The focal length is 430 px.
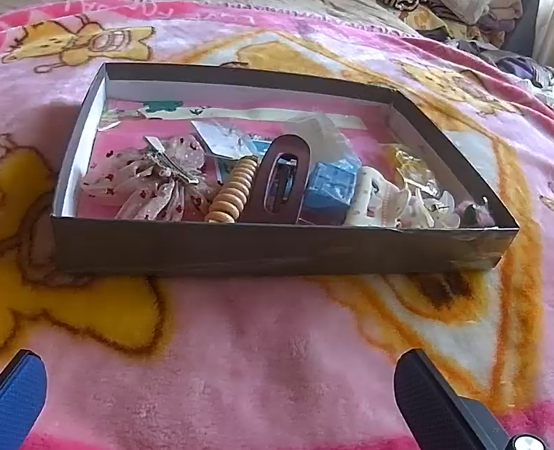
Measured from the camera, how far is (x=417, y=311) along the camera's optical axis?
255mm

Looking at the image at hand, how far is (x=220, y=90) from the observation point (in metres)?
0.39

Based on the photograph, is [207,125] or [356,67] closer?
[207,125]

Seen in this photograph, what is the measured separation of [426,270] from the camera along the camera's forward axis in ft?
0.90

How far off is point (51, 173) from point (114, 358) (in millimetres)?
156

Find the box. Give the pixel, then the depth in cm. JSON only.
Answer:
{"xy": [274, 250], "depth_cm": 22.9}

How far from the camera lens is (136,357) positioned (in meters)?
0.19

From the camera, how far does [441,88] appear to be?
0.62 metres

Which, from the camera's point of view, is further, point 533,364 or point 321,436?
point 533,364

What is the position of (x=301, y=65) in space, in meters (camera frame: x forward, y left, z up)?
(0.543, -0.036, 0.210)

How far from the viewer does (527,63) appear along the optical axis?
4.496 ft

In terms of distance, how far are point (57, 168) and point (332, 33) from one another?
608mm

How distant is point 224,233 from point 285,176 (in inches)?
3.21

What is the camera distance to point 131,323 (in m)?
0.20

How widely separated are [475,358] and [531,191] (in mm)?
254

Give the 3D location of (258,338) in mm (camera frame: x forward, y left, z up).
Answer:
(216, 9, -58)

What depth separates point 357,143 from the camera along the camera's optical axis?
392mm

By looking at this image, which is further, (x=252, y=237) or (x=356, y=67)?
(x=356, y=67)
